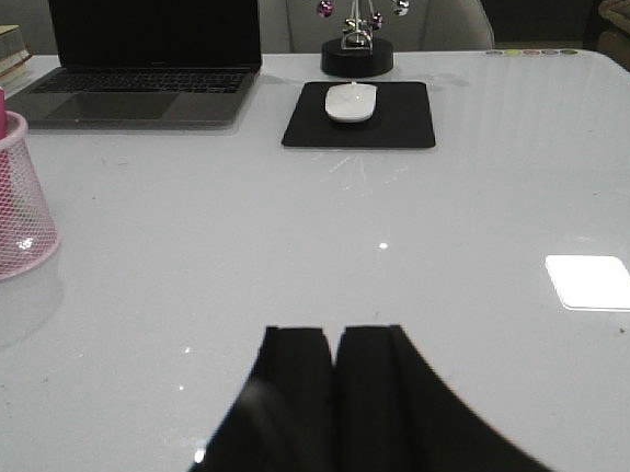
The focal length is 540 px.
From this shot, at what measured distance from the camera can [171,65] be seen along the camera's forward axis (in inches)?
31.18

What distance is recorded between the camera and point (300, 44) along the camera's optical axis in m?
0.990

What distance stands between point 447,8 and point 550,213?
1.921ft

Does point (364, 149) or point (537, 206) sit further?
point (364, 149)

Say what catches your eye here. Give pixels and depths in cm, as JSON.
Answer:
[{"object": "white mouse", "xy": [352, 103], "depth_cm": 61.5}]

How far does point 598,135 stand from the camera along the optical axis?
0.568 m

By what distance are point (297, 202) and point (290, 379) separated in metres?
0.386

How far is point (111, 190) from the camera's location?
19.96 inches

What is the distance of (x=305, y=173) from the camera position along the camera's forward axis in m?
0.520

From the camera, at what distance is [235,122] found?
24.80 inches

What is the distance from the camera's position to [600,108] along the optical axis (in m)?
0.627

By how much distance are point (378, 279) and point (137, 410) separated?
0.176 m

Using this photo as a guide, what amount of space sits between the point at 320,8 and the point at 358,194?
0.404 metres

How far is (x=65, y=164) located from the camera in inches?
21.81

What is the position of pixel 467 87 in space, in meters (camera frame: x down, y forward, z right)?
(-0.197, 0.706, 0.201)

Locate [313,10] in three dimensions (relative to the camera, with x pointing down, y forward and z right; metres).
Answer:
(-0.406, 0.964, -0.002)

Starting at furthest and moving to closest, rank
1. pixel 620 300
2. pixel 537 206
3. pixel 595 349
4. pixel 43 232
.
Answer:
pixel 537 206, pixel 43 232, pixel 620 300, pixel 595 349

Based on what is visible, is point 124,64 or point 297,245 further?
point 124,64
